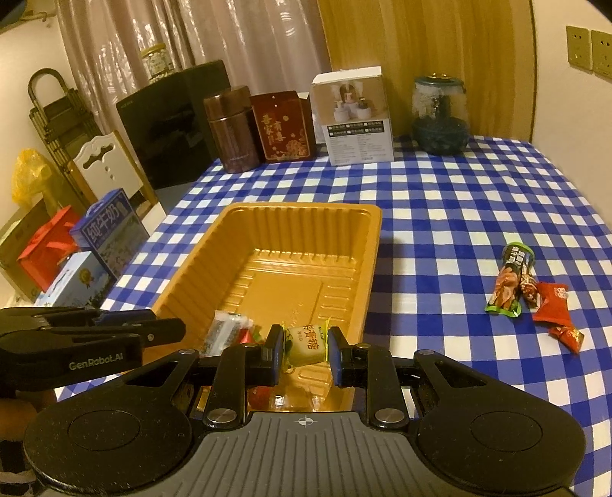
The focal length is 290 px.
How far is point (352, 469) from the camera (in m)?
0.042
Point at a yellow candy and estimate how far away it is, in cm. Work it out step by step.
Location: (303, 344)
Edge pixels: (303, 325), (311, 365)
Apparent size = sqrt((311 - 303)^2 + (365 - 325)^2) = 41 px
Actual size ≈ 2.1 cm
Distance = focal length * actual size / apparent size = 290 * 2.1 / 41 = 14.9 cm
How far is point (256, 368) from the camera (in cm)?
9.0
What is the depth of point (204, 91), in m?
0.755
